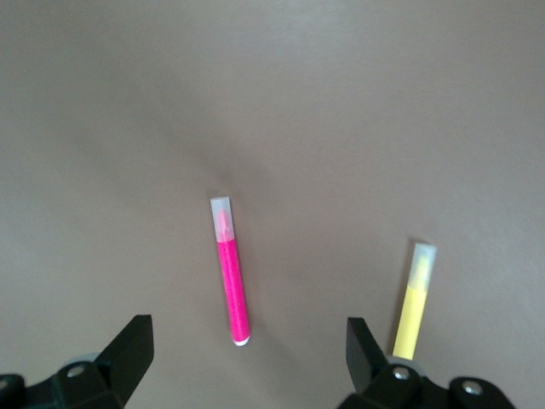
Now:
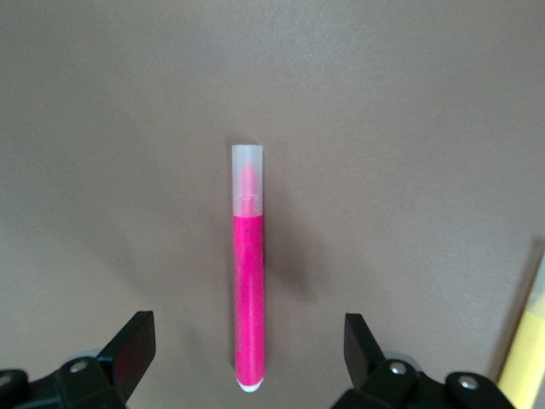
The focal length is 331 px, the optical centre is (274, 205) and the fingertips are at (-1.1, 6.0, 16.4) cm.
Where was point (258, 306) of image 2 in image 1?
[239, 293]
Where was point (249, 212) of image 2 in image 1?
[225, 238]
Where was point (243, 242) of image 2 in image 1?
[224, 256]
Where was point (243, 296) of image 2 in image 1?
[228, 288]
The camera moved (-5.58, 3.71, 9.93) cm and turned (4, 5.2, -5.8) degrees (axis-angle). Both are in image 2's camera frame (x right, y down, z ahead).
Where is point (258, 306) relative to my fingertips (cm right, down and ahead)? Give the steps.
Match in image 1: (239, 293)
Lens distortion: small
Without the rotation = (239, 293) rotated by (-4, -5.2, 5.8) degrees = (197, 314)
Shift in x = 197 - 258 = -61 px
Pixels from centre = 197 - 274 = -77 px
Depth = (focal length * move right - pixels from centre * move ahead) / shift = (331 * (-5.58) - (-77) * 9.93) / (-61) = (-1846.98 - (-764.61)) / (-61) = -1082.37 / (-61) = 17.7 cm
Right of the camera = (x - centre x) * depth / focal length = (258 - 274) * 17.7 / 331 = -0.9 cm
Down from the camera = (y - centre y) * depth / focal length = (306 - 205) * 17.7 / 331 = 5.4 cm
Offset = (right, down, depth) - fingertips = (-0.9, 5.4, 17.7) - (-1.1, 6.0, 16.4) = (0.2, -0.6, 1.3) cm
Would closing now pinch that exact spot? maybe
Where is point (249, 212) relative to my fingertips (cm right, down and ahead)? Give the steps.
Match in image 1: (225, 238)
Lens distortion: small
Without the rotation = (225, 238) rotated by (-4, -5.2, 5.8) degrees = (189, 256)
Shift in x = 189 - 249 = -60 px
Pixels from centre = 189 - 274 = -85 px
Depth = (focal length * move right - pixels from centre * move ahead) / shift = (331 * (-5.58) - (-85) * 9.93) / (-60) = (-1846.98 - (-844.05)) / (-60) = -1002.93 / (-60) = 16.7 cm
Right of the camera = (x - centre x) * depth / focal length = (249 - 274) * 16.7 / 331 = -1.3 cm
Down from the camera = (y - centre y) * depth / focal length = (212 - 205) * 16.7 / 331 = 0.4 cm
Offset = (right, down, depth) - fingertips = (-1.3, 0.4, 16.7) - (-1.1, 6.0, 16.4) = (-0.2, -5.6, 0.3) cm
Would closing now pinch that exact spot? no
